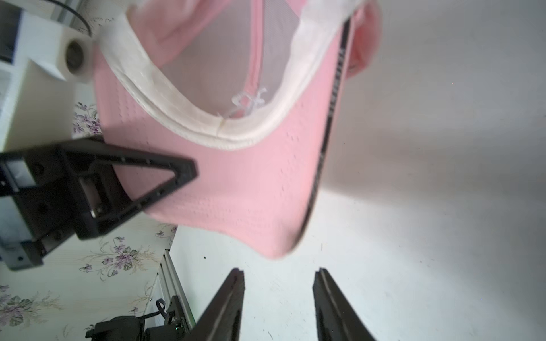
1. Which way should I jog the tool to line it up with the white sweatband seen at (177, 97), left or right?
Left.
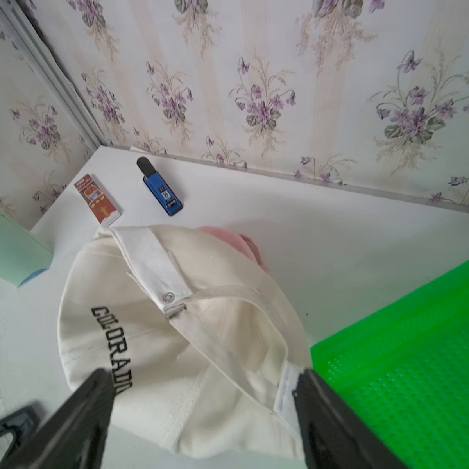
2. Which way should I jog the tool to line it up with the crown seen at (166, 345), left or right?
Left.
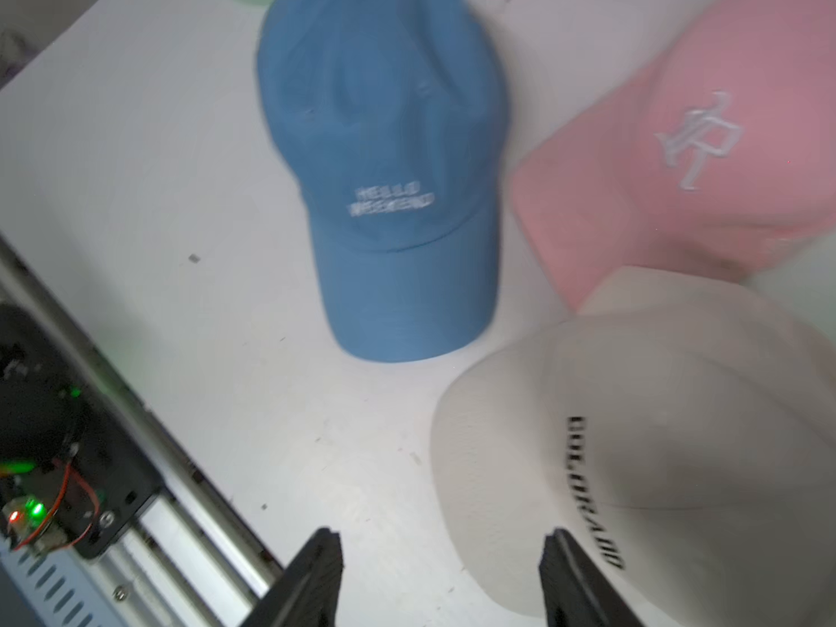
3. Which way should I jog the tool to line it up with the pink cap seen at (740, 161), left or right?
Right.
